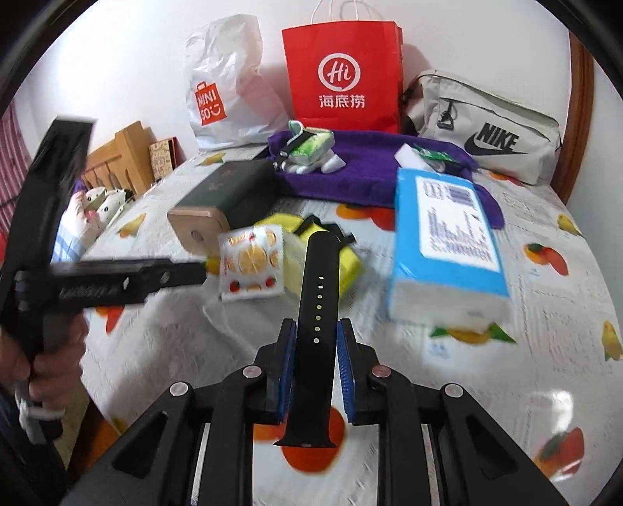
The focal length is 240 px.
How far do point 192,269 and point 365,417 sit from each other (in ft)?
0.473

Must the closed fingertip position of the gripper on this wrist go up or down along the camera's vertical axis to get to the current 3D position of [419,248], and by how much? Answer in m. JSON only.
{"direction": "up", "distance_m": 0.048}

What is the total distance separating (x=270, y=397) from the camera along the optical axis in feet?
0.228

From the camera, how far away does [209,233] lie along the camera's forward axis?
0.719ft

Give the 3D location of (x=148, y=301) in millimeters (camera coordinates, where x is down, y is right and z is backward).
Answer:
(40, -180, -209)

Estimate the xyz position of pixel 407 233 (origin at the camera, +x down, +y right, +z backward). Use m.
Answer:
(-0.023, 0.067, -0.166)

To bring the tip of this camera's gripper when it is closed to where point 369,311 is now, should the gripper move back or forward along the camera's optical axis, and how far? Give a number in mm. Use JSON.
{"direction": "forward", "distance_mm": 60}

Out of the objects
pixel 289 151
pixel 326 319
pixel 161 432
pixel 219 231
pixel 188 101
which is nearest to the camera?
pixel 161 432

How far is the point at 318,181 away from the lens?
0.916ft

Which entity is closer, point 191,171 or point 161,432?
point 161,432

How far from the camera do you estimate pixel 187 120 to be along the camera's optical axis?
2.104 ft

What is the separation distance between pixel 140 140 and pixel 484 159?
112.7cm

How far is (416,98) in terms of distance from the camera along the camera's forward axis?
0.381 m

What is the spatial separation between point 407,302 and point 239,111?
1.583ft

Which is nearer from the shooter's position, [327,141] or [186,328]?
[186,328]

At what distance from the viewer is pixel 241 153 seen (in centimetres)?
46.4

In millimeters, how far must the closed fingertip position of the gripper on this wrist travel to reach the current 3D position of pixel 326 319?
11

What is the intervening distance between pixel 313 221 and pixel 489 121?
401 millimetres

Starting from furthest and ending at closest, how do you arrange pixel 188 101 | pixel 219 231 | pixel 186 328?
pixel 188 101 → pixel 219 231 → pixel 186 328

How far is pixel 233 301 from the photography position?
207 millimetres

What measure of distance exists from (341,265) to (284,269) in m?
0.046

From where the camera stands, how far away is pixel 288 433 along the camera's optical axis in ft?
0.287

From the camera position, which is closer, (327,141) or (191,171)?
(327,141)

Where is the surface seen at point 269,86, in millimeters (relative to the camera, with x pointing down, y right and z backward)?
(-395, -105, -418)

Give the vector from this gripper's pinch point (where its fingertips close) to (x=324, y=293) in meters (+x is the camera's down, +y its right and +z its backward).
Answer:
(-0.021, 0.003, -0.002)

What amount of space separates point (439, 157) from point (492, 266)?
0.624 ft

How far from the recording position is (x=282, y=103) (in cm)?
48.3
